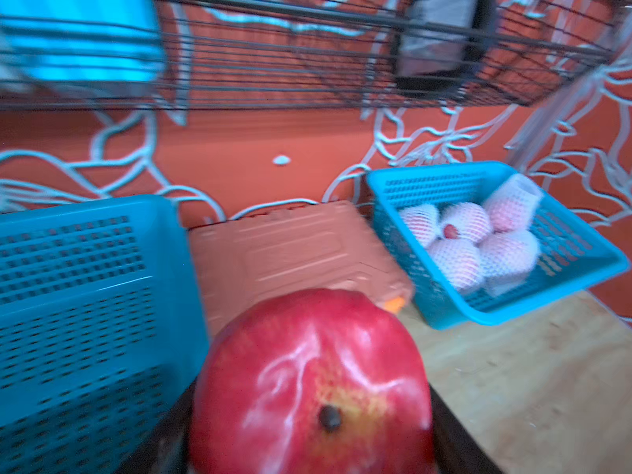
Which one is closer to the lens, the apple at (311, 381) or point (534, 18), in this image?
apple at (311, 381)
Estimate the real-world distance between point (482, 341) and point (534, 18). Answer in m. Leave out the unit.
0.440
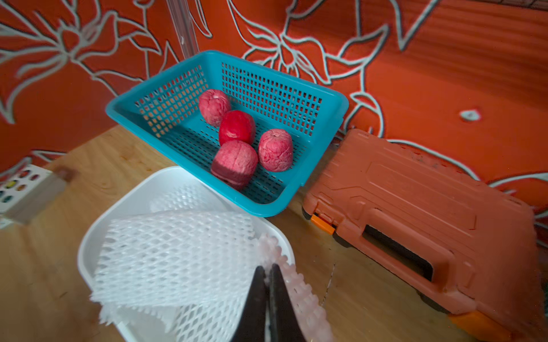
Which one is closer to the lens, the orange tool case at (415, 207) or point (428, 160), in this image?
orange tool case at (415, 207)
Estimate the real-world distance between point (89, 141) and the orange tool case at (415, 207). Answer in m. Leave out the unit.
0.635
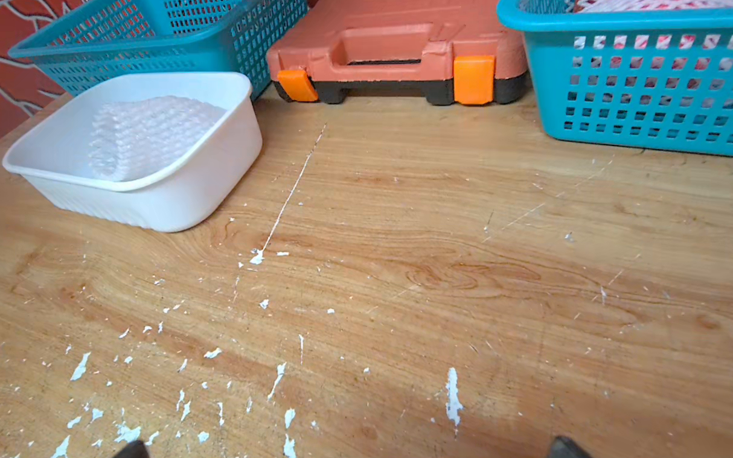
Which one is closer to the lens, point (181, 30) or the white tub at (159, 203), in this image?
white tub at (159, 203)
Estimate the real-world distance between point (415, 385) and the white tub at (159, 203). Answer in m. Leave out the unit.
0.232
